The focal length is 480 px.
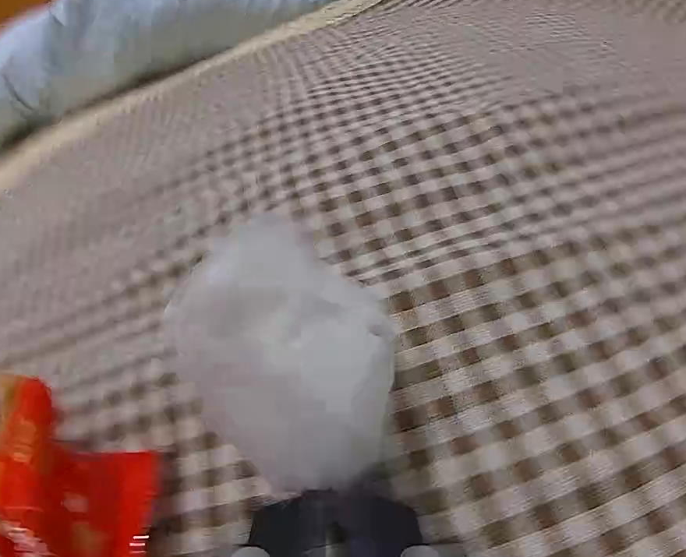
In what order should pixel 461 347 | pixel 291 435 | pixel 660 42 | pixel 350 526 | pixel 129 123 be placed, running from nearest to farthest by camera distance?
pixel 350 526 → pixel 291 435 → pixel 461 347 → pixel 660 42 → pixel 129 123

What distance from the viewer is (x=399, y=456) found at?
0.402ft

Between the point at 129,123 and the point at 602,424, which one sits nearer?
the point at 602,424

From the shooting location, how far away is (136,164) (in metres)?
0.365

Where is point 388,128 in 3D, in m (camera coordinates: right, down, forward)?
(0.026, -0.086, 0.263)

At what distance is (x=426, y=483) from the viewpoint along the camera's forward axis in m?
0.115

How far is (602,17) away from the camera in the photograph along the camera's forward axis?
35.2cm

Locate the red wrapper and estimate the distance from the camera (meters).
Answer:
[2, 473], 0.099 meters

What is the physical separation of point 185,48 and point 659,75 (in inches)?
23.87

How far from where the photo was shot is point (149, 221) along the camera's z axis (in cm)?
27.3

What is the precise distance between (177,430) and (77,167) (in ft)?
1.332

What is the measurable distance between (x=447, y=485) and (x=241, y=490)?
0.059 m

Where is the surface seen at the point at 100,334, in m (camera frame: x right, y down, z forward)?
(-0.115, 0.024, 0.206)

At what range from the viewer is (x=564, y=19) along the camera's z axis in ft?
1.177

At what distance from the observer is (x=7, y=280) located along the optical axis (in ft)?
0.984

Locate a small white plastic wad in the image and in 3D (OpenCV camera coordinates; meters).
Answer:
(291,363), at (-0.012, 0.020, 0.113)

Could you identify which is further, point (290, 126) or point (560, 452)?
point (290, 126)

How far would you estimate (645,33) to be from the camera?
0.301 m

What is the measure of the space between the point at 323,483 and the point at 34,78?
95.2 cm
